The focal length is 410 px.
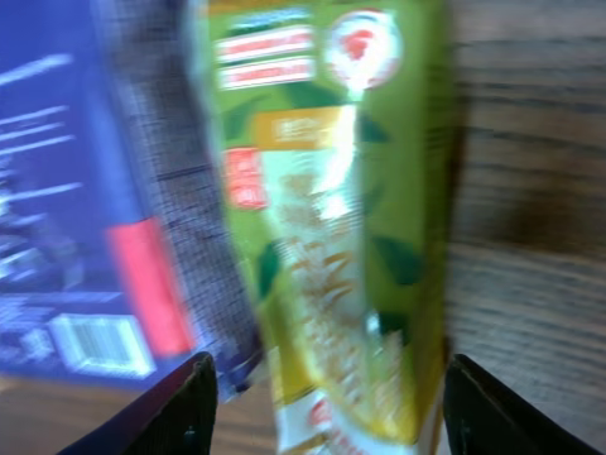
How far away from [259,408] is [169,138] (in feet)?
0.42

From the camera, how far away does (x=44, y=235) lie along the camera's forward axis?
12.3 centimetres

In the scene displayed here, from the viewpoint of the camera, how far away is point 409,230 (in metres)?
0.10

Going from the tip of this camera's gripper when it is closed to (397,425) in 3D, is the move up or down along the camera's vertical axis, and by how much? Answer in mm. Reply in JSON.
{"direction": "down", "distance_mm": 18}

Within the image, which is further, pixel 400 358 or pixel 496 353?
pixel 496 353

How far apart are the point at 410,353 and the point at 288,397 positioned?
4.2cm

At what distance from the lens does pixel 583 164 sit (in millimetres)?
106

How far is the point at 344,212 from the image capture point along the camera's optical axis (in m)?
0.10

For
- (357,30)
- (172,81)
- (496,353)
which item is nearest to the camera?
(357,30)

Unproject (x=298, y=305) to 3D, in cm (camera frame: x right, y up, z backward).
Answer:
(-0.1, -2.1, -11.2)

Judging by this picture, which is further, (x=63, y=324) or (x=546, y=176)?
(x=63, y=324)

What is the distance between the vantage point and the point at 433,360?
12.1cm

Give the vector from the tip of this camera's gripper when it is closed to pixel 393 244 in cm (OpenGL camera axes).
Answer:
(1.6, 3.0, -0.1)

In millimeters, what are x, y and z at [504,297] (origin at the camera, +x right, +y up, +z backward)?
(63, -22, -124)

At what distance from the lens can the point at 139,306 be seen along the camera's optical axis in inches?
4.52

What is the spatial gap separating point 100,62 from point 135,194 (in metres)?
0.03

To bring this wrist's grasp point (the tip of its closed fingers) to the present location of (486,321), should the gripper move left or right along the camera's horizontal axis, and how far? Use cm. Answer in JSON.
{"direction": "right", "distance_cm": 5.3}

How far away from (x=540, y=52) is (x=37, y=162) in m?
0.14

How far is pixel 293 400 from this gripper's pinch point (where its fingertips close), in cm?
3.4

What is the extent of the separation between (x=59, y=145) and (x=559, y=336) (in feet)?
0.50

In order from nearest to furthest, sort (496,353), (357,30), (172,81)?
(357,30) → (172,81) → (496,353)

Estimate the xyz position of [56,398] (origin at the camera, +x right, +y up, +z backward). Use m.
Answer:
(-0.148, -0.103, -0.254)

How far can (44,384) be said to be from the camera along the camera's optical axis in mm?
256

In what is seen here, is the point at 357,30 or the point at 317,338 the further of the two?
the point at 317,338

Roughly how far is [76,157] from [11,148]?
26 mm

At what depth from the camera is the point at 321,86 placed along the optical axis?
0.09m

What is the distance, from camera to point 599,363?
0.12 metres
